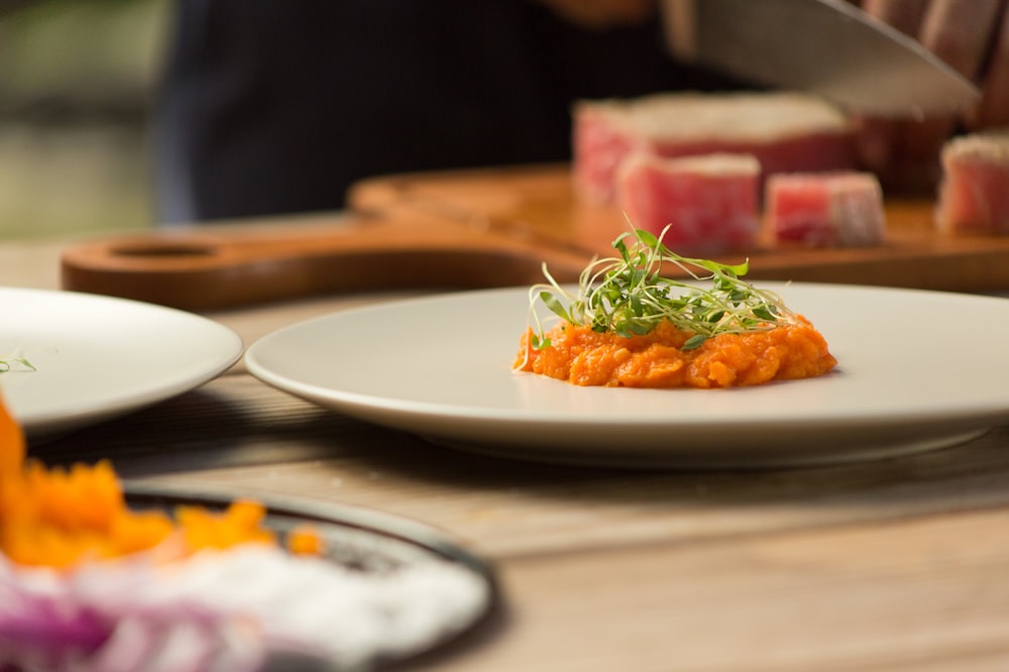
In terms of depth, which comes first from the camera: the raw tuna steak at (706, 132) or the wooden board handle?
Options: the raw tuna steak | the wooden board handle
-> the wooden board handle
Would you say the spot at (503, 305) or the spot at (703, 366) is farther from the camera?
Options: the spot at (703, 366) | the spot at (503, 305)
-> the spot at (503, 305)
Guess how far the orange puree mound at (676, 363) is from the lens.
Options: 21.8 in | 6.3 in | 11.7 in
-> 21.8 in
